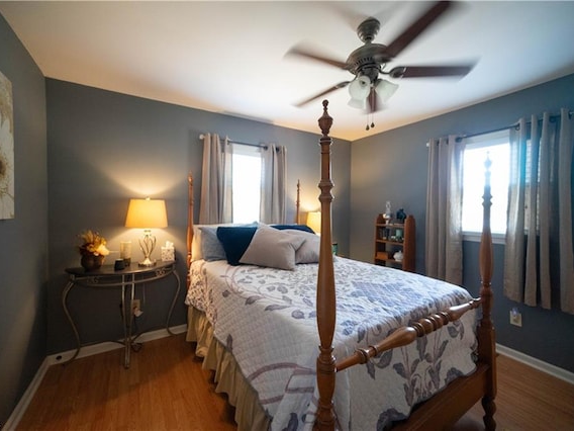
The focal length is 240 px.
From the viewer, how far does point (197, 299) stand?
217 centimetres

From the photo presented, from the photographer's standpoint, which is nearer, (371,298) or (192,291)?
(371,298)

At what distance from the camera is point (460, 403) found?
4.36 ft

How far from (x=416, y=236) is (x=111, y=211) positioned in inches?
138

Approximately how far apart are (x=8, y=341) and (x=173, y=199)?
159 centimetres

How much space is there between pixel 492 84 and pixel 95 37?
126 inches

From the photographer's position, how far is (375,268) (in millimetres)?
2102

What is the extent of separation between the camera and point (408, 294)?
1481 millimetres

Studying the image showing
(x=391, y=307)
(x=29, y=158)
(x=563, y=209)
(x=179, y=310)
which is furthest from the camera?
(x=179, y=310)

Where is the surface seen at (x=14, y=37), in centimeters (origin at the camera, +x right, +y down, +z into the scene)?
(-178, -115, 153)

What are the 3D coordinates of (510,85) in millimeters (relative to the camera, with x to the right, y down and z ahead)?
(2026, -1179, 2253)

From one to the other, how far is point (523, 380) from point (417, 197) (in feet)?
6.44

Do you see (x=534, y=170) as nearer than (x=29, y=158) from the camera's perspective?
No

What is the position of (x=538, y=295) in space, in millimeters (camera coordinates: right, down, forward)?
(2165, 695, 2151)

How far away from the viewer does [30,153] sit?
171 cm

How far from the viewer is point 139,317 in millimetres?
2414

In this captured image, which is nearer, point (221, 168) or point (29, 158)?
point (29, 158)

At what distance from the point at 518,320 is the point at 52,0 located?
4.21 metres

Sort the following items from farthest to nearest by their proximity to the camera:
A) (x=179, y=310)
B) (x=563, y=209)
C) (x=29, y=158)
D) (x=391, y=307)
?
(x=179, y=310), (x=563, y=209), (x=29, y=158), (x=391, y=307)

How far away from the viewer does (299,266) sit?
7.10 feet

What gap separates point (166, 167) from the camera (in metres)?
2.58

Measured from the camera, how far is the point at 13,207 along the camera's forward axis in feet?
4.67

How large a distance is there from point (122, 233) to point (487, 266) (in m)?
3.01
